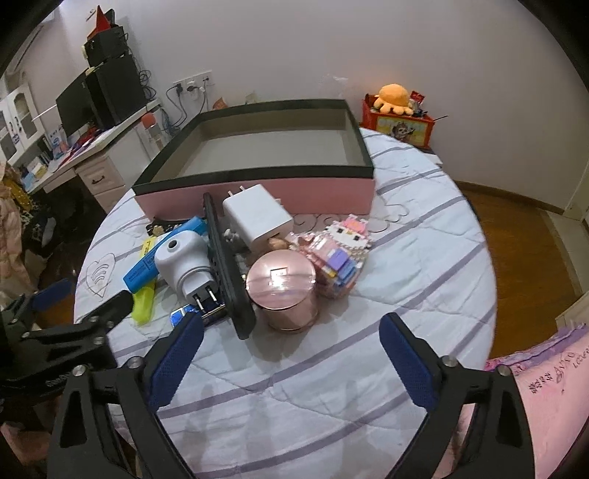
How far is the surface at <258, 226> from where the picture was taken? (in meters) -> About 0.172 meters.
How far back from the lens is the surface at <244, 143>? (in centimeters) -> Maybe 35.6 centimeters.
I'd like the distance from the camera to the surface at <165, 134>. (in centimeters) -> 108.3 centimeters, roughly.
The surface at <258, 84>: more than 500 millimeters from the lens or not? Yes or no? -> Yes
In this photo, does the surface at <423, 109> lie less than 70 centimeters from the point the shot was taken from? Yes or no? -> No
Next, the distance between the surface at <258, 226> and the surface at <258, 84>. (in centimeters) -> roughly 114.0 centimeters
